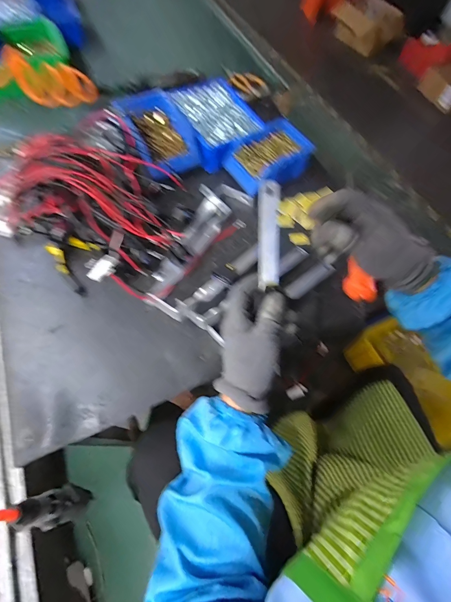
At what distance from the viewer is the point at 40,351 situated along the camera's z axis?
44.4 centimetres

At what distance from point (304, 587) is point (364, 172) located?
2.004 meters

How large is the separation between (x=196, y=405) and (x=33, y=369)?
27.7 cm

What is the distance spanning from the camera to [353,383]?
1108 mm

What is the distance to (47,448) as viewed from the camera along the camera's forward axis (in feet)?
1.265

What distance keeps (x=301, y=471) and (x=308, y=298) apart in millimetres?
309

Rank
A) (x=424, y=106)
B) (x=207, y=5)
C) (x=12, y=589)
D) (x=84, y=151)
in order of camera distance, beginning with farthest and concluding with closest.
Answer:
(x=424, y=106), (x=207, y=5), (x=84, y=151), (x=12, y=589)

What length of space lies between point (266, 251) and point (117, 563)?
119.2 cm

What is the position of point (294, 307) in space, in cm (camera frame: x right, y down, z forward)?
(11.3, 1.0, 46.4)

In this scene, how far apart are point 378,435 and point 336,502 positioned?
21.2 centimetres

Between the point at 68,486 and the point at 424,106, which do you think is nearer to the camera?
the point at 68,486

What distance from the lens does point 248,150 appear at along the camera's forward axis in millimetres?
583

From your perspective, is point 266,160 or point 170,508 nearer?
point 170,508

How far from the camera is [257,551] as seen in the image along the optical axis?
279mm

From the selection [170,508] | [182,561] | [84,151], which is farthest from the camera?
[84,151]

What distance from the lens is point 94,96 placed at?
2.073 feet

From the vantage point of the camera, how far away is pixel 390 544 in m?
0.208

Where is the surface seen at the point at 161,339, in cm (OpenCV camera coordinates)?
(-10.3, 6.2, 45.8)

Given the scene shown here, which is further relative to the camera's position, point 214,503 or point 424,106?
point 424,106

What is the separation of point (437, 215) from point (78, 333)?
6.938 feet

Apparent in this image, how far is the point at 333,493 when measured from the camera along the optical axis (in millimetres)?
435

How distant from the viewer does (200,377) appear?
433mm

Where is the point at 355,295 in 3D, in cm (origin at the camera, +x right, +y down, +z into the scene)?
(22.0, -0.9, 47.8)
